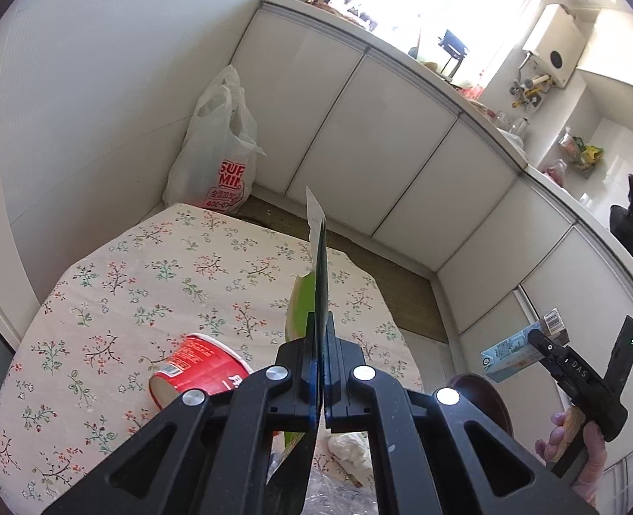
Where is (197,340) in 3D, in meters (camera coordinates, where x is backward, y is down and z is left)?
(-0.260, 0.090, 0.130)

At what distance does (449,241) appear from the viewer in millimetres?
1111

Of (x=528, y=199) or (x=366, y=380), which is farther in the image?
(x=528, y=199)

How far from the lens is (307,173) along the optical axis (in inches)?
38.07

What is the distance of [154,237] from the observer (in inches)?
15.04

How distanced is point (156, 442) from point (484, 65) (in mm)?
1842

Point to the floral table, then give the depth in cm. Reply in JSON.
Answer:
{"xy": [123, 281], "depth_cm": 29.9}

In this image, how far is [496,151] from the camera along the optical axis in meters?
0.823

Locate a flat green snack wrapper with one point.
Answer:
[302,303]

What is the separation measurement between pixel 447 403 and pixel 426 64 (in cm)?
140.4

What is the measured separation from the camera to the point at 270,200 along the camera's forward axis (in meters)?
1.056

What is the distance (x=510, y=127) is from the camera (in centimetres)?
105.9

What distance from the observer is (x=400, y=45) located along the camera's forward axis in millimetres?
1033

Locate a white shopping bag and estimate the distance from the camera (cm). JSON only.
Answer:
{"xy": [220, 156], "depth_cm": 71.8}

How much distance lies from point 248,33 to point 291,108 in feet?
1.076

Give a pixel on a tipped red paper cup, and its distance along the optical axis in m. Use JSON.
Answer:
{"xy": [196, 372], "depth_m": 0.209}

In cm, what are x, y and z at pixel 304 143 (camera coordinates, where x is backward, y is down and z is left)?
(-88.9, -40.6, 4.3)

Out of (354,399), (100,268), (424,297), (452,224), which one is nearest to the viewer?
(354,399)

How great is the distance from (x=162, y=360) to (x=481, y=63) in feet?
6.112

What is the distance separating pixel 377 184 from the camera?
0.976 m

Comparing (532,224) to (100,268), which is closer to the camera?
(100,268)
